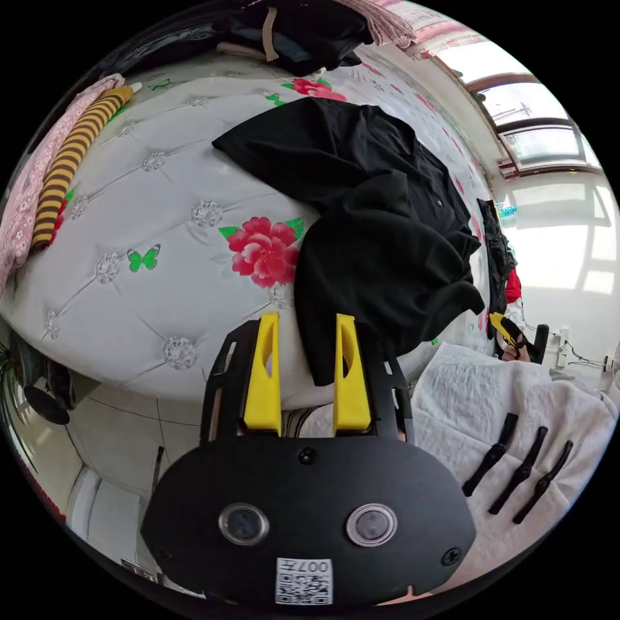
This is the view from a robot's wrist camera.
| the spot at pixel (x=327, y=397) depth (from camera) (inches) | 10.1 |
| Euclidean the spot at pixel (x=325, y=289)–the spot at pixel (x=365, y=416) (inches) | 6.0 |
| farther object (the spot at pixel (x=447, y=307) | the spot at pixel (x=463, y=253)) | spot at pixel (x=463, y=253) |
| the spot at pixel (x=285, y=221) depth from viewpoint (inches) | 8.0 |
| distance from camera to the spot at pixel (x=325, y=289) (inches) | 7.8 |
